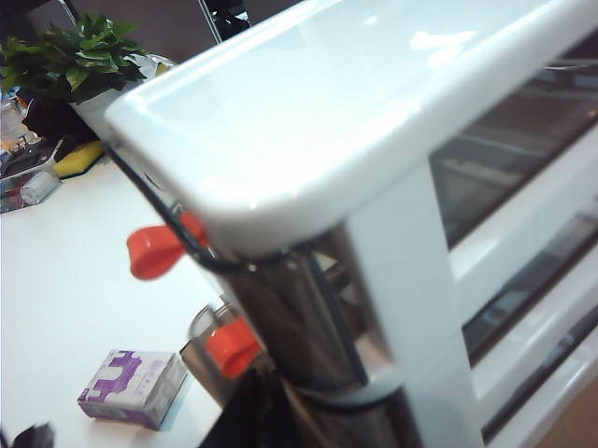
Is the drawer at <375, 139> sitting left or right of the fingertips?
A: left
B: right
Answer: B: right
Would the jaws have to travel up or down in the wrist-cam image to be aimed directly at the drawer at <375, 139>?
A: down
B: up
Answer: B: up
